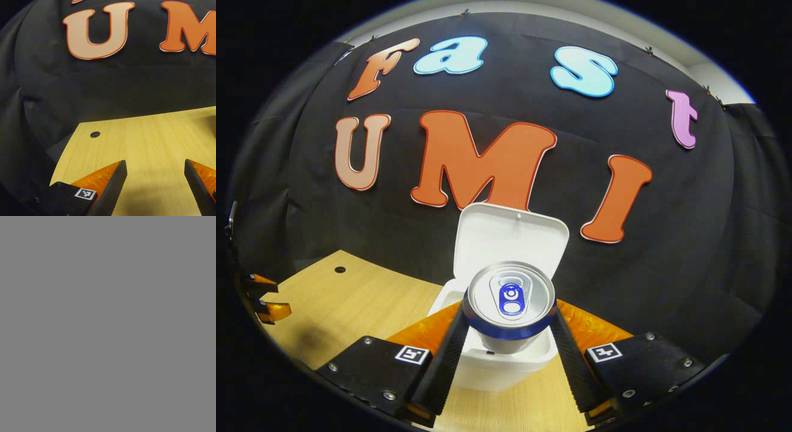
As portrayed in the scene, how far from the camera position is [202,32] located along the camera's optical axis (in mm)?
362

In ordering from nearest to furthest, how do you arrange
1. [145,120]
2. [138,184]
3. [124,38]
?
[138,184] < [124,38] < [145,120]

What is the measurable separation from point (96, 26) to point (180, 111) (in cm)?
70.0

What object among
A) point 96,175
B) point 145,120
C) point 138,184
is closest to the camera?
point 96,175

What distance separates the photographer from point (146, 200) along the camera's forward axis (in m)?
0.239

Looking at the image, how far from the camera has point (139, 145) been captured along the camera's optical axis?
47.1 cm

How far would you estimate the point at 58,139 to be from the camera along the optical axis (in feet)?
2.187

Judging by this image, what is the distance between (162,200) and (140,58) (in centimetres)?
61.9

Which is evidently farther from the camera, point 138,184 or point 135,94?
point 135,94

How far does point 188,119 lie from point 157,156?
1.050 feet

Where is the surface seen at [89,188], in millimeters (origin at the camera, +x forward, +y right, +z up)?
(88, -25, -79)

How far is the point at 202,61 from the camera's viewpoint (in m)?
0.448

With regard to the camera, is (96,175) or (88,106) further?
(88,106)

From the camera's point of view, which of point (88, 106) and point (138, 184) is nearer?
point (138, 184)

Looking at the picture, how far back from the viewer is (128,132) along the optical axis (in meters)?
0.569

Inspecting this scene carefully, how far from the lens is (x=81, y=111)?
26.99 inches

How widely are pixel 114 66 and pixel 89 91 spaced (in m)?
0.191

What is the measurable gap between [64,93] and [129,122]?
399 mm

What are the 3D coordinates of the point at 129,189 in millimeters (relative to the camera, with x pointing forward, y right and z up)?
(295, 36, -279)

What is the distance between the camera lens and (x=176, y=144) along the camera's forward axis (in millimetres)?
415

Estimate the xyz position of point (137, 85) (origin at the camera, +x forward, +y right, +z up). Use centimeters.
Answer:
(57.2, 14.0, 12.5)

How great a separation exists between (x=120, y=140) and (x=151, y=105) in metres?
0.267

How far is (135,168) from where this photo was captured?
1.215 feet
